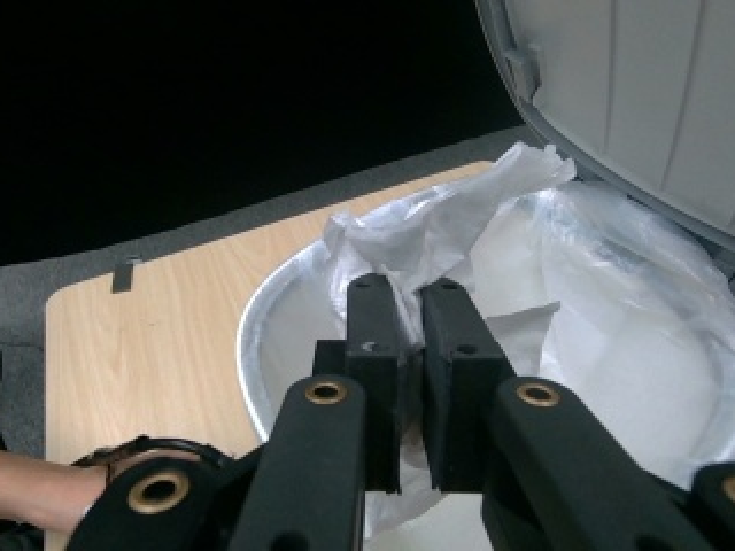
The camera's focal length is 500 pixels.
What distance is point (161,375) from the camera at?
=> Approximately 48.4 cm.
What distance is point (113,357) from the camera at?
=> Approximately 49.8 cm.
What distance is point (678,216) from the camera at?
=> Approximately 23.5 cm.
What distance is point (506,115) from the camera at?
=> Approximately 154.6 cm.
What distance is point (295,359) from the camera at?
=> Approximately 25.3 cm.
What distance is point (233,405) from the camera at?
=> Approximately 46.2 cm.
